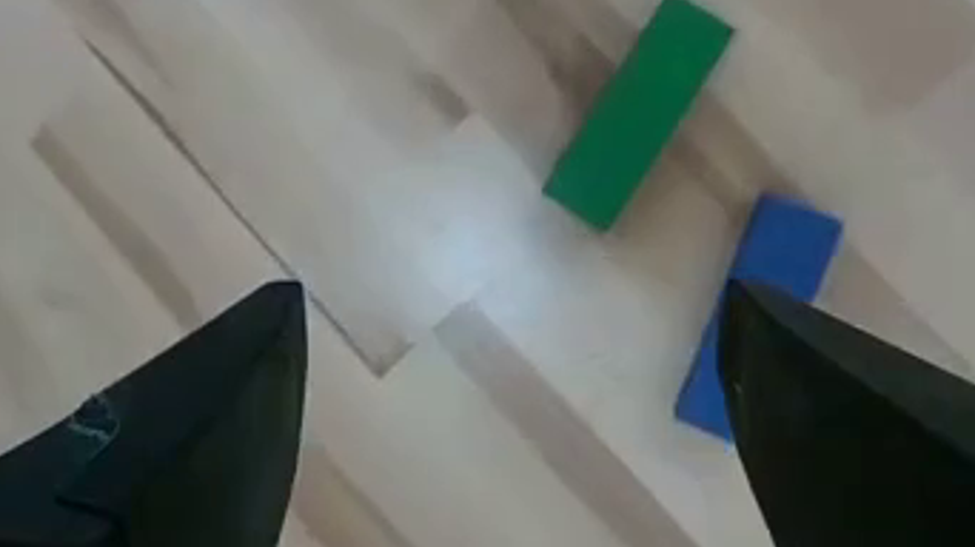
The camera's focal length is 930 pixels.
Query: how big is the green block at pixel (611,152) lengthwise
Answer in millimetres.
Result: 72
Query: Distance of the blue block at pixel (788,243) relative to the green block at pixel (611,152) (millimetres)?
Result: 59
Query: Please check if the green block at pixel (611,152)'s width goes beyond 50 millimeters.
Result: nope
